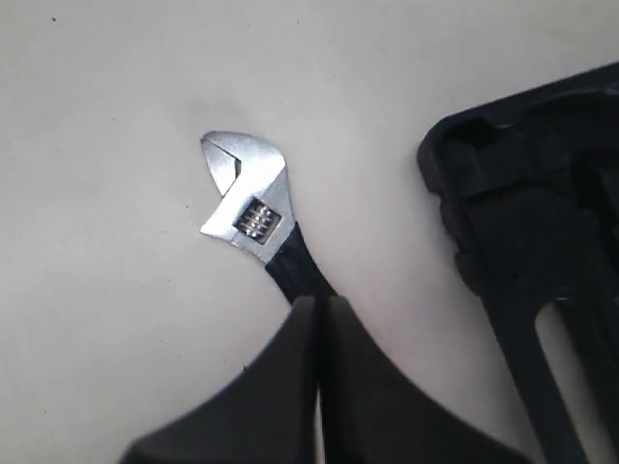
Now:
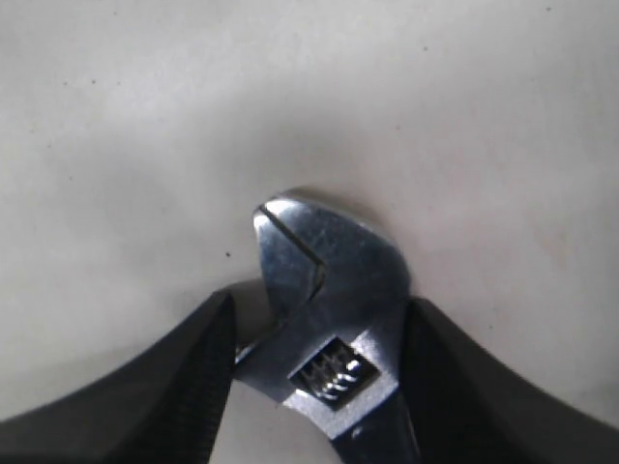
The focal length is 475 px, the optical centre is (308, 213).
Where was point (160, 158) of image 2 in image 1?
[143, 156]
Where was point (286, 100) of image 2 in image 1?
[210, 122]
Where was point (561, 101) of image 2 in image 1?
[349, 113]
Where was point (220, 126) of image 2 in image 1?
[175, 137]
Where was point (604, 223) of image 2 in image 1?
[384, 172]
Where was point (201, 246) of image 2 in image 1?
[168, 203]
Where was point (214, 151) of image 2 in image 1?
[173, 150]
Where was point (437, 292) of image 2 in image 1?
[304, 218]
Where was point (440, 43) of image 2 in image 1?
[285, 90]
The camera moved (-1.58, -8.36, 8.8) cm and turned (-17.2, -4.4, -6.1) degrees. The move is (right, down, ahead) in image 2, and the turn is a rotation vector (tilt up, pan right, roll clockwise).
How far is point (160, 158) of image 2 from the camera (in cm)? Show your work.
Match in image 1: (143, 156)
Lens distortion: small
With the camera's turn undone = (143, 156) rotated by (17.2, 4.4, 6.1) degrees = (185, -13)
Disparity in y = -13 − 158 = -171 px
Pixels from centre = -13 − 213 = -226 px
Depth = (focal length × move down − pixels from centre × move ahead) ÷ disparity = (475 × (-8.36) − (-226) × 8.8) ÷ (-171) = (-3971 − (-1988.8)) ÷ (-171) = -1982.2 ÷ (-171) = 11.6 cm
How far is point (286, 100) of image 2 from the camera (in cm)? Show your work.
Match in image 1: (210, 122)
Lens distortion: small
With the camera's turn undone = (210, 122) rotated by (17.2, 4.4, 6.1) degrees = (258, -47)
Disparity in y = -47 − 100 = -147 px
Pixels from centre = -47 − 213 = -260 px
Depth = (focal length × move down − pixels from centre × move ahead) ÷ disparity = (475 × (-8.36) − (-260) × 8.8) ÷ (-147) = (-3971 − (-2288)) ÷ (-147) = -1683 ÷ (-147) = 11.4 cm
